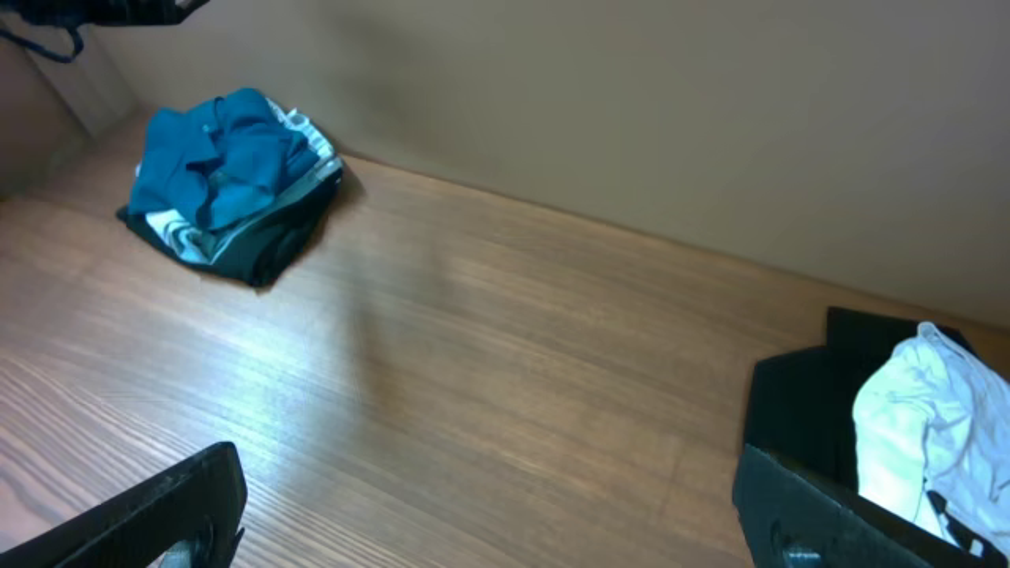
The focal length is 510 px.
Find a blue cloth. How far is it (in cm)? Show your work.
Location: (226, 156)
Opposite edges: (135, 183), (305, 140)
Span in pixels = sqrt((305 - 135)^2 + (183 - 140)^2) = 175 px
Real span ≈ 25.2 cm
Depth = focal length * real span / span in pixels = 510 * 25.2 / 175 = 73.4 cm
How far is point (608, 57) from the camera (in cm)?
56.7
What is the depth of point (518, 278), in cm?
70.8
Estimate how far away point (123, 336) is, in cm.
66.6
